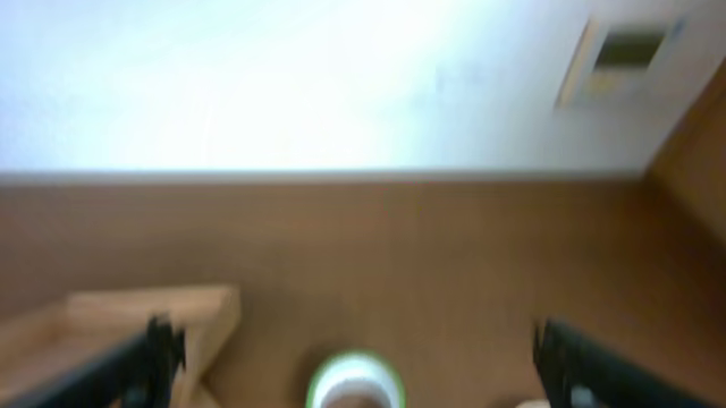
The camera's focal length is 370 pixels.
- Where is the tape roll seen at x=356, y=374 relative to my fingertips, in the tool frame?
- Left by 0.004m, down by 0.247m, forward by 0.199m
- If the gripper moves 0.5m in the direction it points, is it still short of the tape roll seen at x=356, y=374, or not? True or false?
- False
